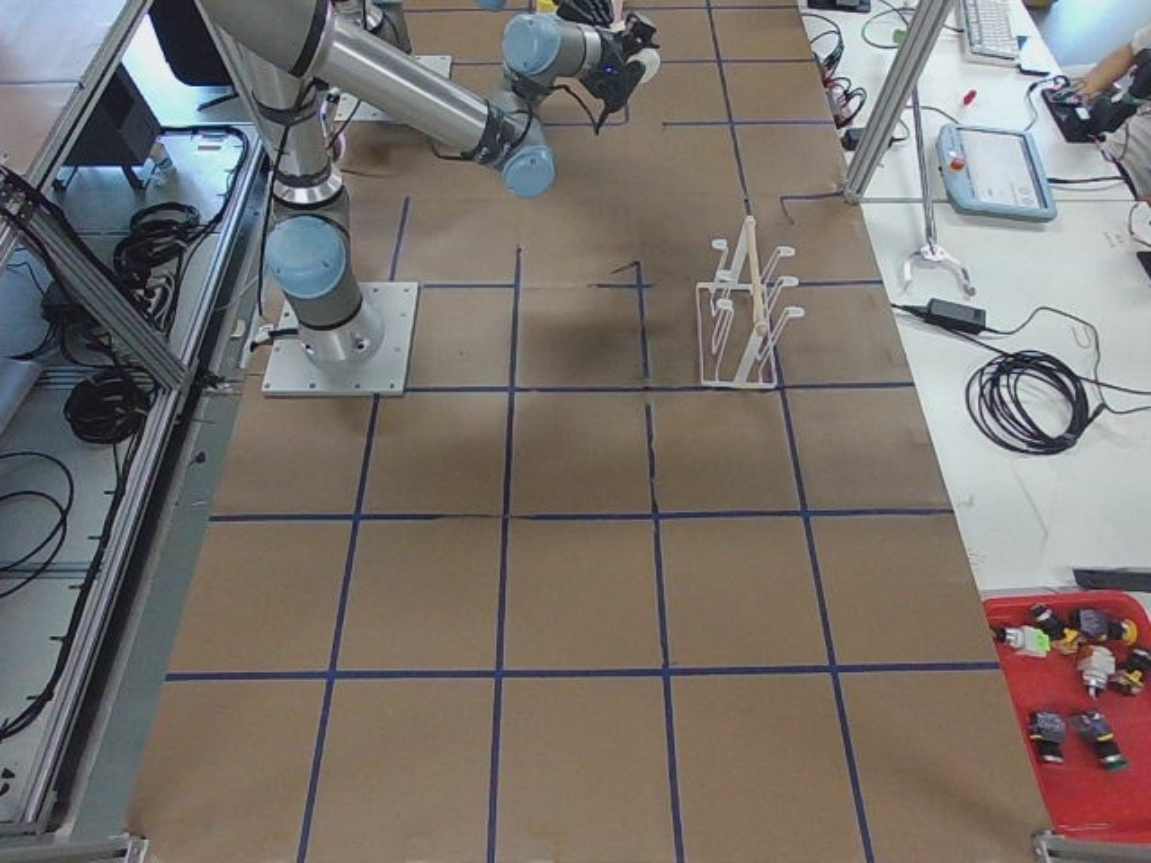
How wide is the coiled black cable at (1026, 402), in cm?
20.4
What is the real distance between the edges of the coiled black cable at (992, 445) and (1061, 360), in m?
0.235
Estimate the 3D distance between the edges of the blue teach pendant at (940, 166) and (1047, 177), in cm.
23.9
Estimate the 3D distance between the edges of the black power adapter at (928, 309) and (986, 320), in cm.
11.0
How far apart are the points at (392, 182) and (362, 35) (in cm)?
68.0
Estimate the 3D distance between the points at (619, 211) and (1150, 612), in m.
1.149
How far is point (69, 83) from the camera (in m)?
1.574
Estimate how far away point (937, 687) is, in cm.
92.7
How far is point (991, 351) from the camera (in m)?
1.304
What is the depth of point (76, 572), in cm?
169.5
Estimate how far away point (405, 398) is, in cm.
117.5
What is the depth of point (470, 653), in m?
0.957
